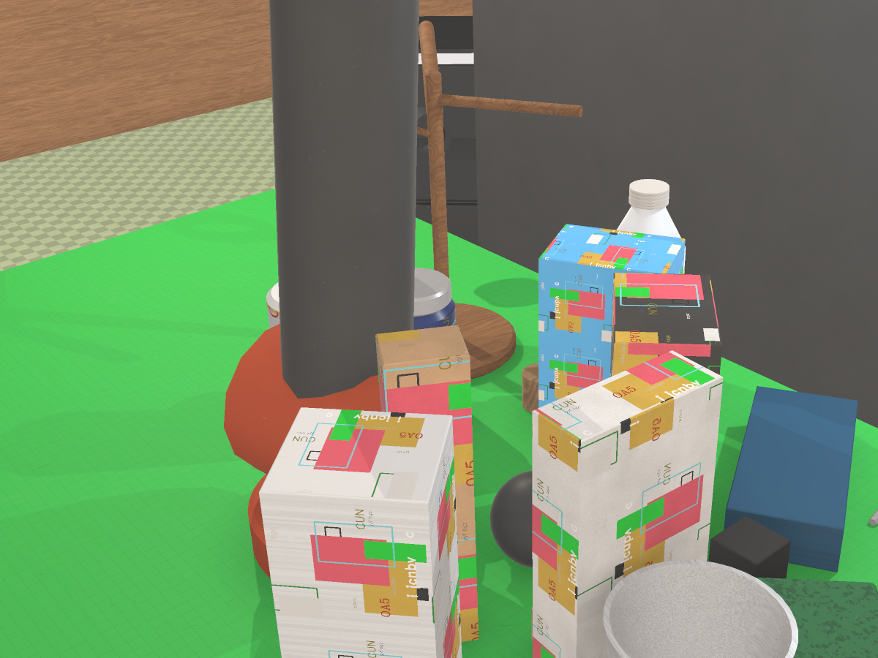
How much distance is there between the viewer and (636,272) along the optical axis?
0.780m

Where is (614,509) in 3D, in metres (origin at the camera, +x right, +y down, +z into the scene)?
(0.086, 0.089, 0.573)

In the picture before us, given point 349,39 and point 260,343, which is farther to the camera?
point 260,343

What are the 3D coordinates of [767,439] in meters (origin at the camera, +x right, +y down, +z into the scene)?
(0.228, 0.077, 0.805)

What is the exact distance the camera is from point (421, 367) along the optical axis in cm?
59.9

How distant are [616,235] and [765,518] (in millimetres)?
226

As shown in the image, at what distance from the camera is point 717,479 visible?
825 mm

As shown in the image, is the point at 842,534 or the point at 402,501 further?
the point at 842,534

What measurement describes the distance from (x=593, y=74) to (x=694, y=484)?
2.721 ft

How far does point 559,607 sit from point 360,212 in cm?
23.8

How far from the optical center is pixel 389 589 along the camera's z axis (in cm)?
52.5

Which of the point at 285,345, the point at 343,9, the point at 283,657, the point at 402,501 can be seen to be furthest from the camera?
the point at 285,345

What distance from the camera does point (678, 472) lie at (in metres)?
0.593

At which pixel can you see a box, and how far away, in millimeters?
(797, 471), 771 millimeters

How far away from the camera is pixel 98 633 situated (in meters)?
0.711

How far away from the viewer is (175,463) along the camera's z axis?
870mm

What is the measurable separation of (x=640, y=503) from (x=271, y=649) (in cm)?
25.2

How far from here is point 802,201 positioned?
3.845 feet
